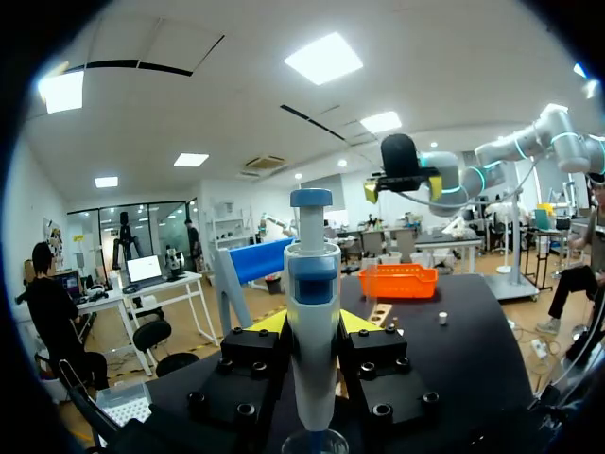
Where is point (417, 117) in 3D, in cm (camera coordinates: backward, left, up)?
(-263.1, -178.8, 202.0)

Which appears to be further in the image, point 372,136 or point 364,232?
point 364,232

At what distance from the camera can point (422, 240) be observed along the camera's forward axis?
6.019 ft

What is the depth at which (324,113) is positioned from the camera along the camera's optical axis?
254.7 centimetres

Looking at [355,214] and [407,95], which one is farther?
[355,214]

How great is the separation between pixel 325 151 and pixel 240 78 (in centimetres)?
292.6

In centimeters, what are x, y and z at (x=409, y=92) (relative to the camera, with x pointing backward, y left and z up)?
(-191.6, -129.5, 191.6)

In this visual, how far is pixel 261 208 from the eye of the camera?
5.647 metres

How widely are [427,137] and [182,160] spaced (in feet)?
15.795

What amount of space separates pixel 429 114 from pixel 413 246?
2.522m

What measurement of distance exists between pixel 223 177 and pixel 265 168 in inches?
45.74

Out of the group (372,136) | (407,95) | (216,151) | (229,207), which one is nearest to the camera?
(407,95)

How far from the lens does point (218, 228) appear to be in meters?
4.571

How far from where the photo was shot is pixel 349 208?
584.6 cm

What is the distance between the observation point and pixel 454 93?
1.703 m

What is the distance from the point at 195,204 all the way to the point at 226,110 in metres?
3.834

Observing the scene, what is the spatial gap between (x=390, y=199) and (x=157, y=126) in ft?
17.617

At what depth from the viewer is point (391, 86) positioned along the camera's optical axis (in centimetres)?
184.1

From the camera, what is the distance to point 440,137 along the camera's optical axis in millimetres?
3183

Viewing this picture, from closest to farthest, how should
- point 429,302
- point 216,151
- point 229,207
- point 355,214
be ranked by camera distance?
point 429,302
point 216,151
point 229,207
point 355,214

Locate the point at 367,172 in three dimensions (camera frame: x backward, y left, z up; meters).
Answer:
(-5.402, -1.580, 1.833)

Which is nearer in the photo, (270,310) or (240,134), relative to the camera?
(270,310)

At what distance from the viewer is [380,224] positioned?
4.511 metres
